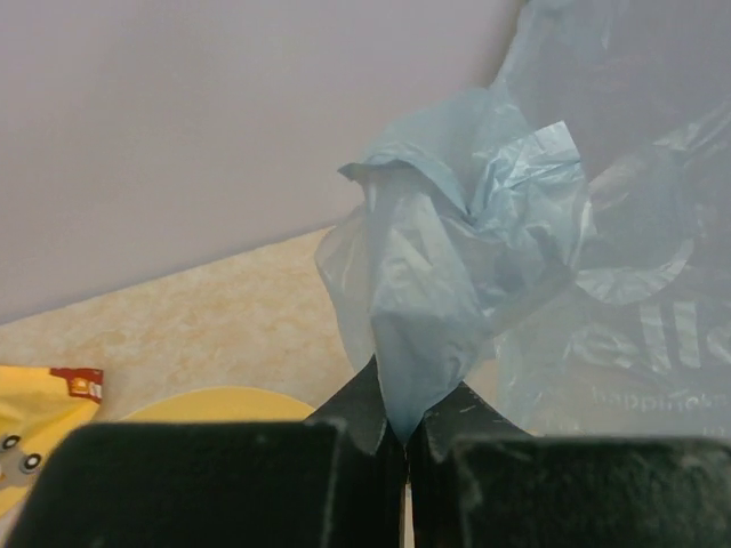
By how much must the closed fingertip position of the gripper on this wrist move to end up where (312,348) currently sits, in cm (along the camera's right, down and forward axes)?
(-8.9, 9.0, 58.0)

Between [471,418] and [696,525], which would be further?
[471,418]

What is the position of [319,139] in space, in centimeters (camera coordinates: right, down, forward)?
(-6.9, -20.5, 76.1)

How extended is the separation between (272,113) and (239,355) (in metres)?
0.34

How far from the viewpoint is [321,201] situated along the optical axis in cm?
85.6

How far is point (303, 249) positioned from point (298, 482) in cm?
83.4

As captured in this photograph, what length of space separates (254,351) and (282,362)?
4.4cm

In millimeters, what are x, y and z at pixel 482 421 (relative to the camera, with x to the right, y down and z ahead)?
(19, 24, 79)

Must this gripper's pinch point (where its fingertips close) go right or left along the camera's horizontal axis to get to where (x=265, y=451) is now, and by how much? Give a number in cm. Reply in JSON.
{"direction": "left", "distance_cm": 2.0}

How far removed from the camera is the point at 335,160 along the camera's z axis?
2.645ft

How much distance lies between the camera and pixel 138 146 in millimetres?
623

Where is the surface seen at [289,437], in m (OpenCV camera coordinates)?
(-0.005, 0.012, 0.036)

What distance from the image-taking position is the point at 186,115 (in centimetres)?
62.7

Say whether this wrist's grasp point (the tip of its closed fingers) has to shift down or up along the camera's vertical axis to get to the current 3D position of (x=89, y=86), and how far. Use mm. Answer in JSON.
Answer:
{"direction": "up", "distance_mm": 220}

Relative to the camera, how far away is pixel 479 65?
2.715ft

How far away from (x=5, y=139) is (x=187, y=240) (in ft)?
0.85

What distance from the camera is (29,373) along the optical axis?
0.64m

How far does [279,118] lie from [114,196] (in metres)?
0.23

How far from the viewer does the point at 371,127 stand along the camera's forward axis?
79.8 centimetres

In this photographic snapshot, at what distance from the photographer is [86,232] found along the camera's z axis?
0.67 m

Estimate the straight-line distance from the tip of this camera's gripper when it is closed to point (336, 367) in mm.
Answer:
580

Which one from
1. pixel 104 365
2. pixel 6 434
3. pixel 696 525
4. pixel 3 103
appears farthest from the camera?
pixel 104 365

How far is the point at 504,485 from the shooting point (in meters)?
0.03

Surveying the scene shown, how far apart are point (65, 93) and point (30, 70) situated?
0.04 meters

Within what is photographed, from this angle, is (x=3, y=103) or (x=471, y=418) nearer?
(x=471, y=418)

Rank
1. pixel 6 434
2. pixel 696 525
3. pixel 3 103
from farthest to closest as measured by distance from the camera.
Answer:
pixel 6 434
pixel 3 103
pixel 696 525

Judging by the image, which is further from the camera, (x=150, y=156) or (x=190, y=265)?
(x=190, y=265)
